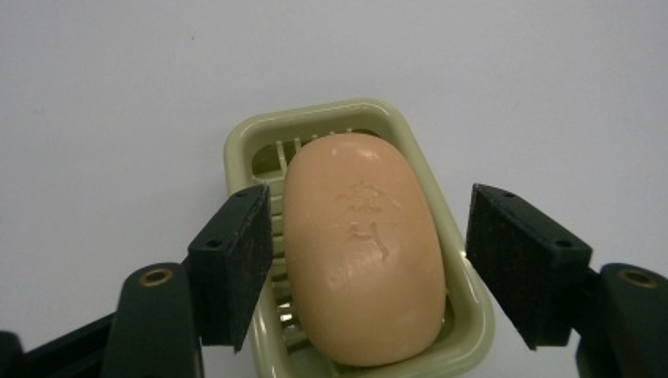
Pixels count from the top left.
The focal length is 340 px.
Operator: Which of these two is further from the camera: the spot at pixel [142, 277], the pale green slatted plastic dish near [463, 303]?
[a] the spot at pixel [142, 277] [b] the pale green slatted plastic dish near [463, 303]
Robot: [b] the pale green slatted plastic dish near [463, 303]
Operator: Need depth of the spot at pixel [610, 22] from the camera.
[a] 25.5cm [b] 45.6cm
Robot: [a] 25.5cm
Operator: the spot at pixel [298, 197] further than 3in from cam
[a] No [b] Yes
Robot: [b] Yes
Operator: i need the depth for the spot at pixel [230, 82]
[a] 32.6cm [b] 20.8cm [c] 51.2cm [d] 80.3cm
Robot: [b] 20.8cm
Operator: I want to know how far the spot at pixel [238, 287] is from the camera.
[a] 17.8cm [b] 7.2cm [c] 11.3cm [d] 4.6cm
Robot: [b] 7.2cm
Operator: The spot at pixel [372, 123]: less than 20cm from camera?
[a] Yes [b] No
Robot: [a] Yes
